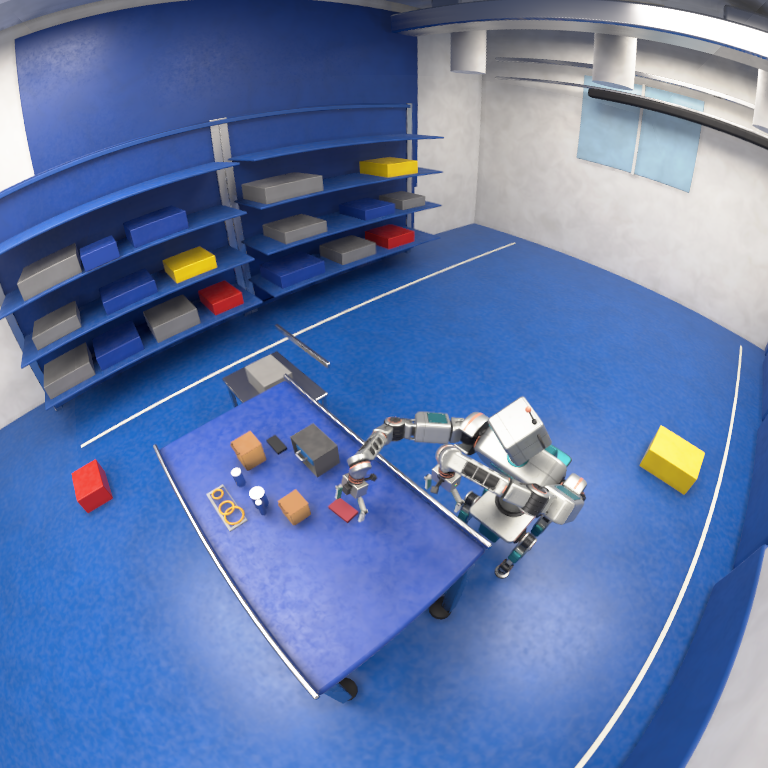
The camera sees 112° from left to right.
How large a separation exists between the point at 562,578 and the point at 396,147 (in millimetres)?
5557

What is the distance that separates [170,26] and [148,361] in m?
3.862

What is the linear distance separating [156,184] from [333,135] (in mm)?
2491

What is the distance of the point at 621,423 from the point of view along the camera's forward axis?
317.5cm

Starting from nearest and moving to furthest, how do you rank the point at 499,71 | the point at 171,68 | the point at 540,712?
the point at 540,712, the point at 171,68, the point at 499,71

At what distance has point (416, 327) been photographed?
174.10 inches

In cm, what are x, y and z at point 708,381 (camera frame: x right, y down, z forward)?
(389.5, -3.0, 360.2)

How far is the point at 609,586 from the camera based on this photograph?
2047mm

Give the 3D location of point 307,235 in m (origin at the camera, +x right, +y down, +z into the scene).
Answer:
(-0.847, -1.645, 4.094)

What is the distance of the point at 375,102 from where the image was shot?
4671 millimetres

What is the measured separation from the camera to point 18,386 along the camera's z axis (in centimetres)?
318.1

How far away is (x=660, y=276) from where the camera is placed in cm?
519.7

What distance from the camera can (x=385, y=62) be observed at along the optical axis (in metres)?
4.363

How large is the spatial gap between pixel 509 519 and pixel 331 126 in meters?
4.717

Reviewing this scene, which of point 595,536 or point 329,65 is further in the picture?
point 329,65

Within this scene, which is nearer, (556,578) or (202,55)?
(556,578)

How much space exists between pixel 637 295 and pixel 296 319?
5144mm

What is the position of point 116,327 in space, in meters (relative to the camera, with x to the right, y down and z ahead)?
(-2.832, -0.598, 3.474)

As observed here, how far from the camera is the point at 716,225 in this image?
4.057 m

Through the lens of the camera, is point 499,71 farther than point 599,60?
Yes

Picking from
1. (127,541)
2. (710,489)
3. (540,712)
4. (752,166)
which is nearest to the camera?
(540,712)

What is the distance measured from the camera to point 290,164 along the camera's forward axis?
411.0 centimetres

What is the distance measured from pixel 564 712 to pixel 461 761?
628 mm
